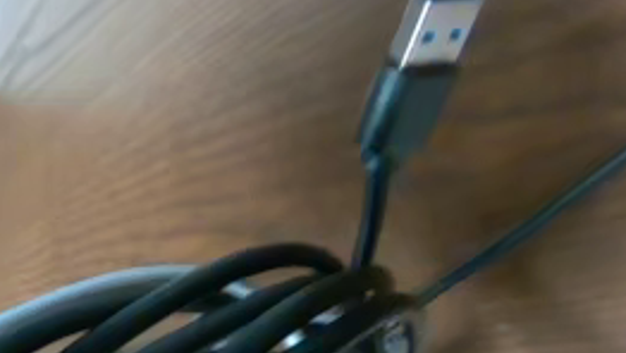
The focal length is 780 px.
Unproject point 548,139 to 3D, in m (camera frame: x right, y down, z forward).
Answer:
(0.069, -0.010, 0.253)

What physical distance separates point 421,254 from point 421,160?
0.109 ft

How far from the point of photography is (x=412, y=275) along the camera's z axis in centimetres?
28.5

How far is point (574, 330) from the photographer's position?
9.26 inches

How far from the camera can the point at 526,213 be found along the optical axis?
254 mm

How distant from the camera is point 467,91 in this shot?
27.9 cm

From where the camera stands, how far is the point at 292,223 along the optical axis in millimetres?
343

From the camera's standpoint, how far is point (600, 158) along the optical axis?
238 mm

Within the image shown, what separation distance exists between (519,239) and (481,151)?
3.7cm

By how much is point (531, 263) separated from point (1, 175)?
0.57 meters

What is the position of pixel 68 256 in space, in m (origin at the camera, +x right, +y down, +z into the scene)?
(-0.177, 0.057, 0.539)

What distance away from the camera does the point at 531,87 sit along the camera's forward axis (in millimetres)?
260

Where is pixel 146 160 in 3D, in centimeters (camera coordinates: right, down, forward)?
(-10.0, -0.9, 45.9)

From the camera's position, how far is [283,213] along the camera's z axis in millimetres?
349

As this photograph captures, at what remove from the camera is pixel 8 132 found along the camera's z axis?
69.0 cm

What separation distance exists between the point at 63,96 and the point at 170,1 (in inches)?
6.61

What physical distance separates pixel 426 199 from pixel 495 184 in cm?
2.9
